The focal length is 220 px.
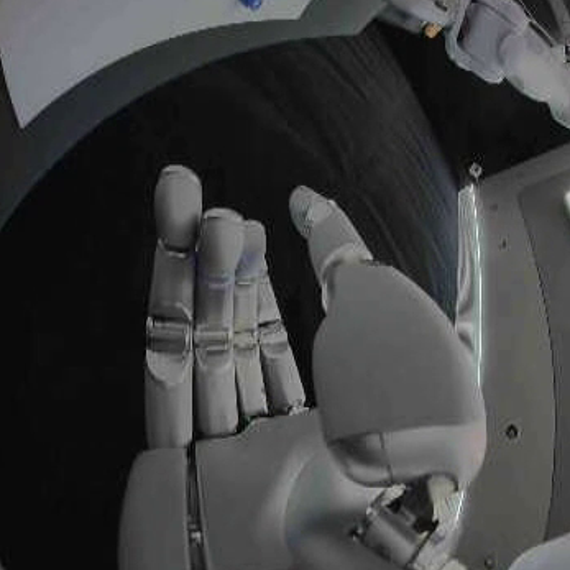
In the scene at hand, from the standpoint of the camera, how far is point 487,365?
122.5cm

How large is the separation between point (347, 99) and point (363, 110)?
0.511 ft

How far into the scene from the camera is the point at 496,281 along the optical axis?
1441mm

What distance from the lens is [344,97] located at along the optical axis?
1.05 metres

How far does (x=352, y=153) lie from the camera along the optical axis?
1004mm

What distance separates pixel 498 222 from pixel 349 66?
2078 millimetres

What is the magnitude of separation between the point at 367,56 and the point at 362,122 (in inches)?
30.65

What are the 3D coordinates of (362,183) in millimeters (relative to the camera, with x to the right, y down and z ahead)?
(378, -408, 1016)

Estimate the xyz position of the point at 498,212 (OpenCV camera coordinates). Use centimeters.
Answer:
(239.0, -66.7, 172.2)

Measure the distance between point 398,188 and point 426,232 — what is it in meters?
0.42

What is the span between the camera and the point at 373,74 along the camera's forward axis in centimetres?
134.1

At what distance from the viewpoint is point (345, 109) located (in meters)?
1.03

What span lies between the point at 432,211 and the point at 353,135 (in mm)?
1060

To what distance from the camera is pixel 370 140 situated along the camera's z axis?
1.13m

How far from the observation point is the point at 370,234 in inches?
39.10

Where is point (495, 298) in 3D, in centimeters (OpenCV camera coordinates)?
(183.2, 9.5, 139.6)

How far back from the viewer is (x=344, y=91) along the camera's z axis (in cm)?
106.2
